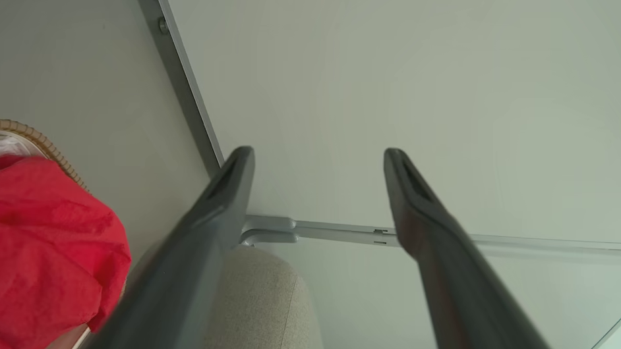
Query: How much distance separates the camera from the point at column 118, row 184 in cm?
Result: 59.7 centimeters.
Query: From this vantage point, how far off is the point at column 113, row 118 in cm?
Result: 57.0 centimeters.
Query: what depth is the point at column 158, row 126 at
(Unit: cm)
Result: 68.7 centimeters.
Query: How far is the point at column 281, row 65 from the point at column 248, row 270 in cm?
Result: 40.6 centimeters.
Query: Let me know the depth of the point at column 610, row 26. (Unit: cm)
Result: 44.9 centimeters.
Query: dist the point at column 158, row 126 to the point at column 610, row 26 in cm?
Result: 83.6 centimeters.
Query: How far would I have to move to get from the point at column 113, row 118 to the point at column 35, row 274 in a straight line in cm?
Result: 35.0 centimeters.
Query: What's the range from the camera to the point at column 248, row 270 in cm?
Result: 63.5 centimeters.
